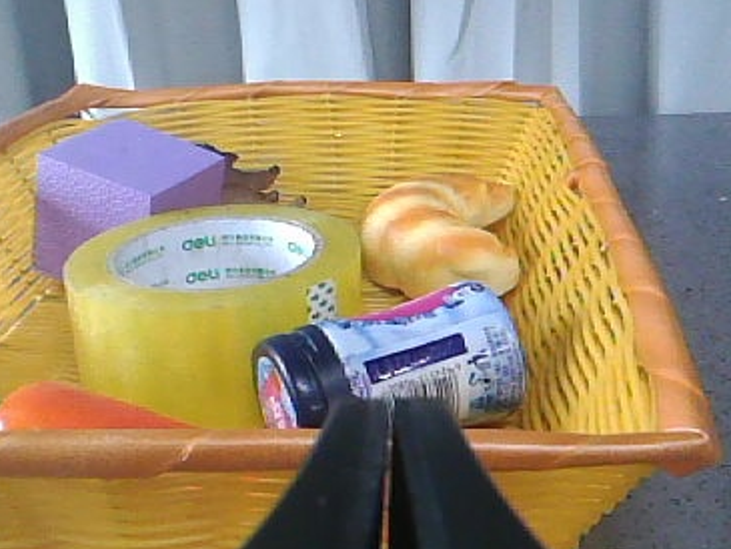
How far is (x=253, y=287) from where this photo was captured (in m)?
0.344

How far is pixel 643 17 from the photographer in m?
0.728

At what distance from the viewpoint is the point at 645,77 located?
745 millimetres

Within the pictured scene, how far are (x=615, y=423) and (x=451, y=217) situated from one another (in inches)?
7.38

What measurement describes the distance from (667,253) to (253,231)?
21.5 cm

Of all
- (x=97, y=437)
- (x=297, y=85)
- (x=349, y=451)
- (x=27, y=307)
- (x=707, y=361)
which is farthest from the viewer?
(x=297, y=85)

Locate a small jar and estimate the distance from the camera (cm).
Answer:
(395, 357), 31.5 cm

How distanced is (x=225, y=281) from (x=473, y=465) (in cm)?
33.2

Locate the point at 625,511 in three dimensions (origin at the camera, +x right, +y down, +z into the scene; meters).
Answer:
(0.082, 0.074, 0.313)

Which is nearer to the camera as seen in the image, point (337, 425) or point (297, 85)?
point (337, 425)

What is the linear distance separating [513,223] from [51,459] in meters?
0.307

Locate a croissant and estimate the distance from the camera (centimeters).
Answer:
[439, 233], 42.4 centimeters

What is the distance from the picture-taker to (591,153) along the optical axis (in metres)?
0.437

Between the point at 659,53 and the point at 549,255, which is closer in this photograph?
the point at 549,255

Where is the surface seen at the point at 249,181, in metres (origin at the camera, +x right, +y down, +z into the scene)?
(-0.061, -0.049, 0.517)

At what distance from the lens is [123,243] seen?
390 millimetres

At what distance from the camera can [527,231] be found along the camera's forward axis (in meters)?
0.454

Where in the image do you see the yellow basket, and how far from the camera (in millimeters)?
(635, 353), 270 millimeters

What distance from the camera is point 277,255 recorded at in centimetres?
41.1

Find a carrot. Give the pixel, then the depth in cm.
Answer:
[85, 409], 28.8 cm

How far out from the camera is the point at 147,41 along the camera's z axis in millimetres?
751
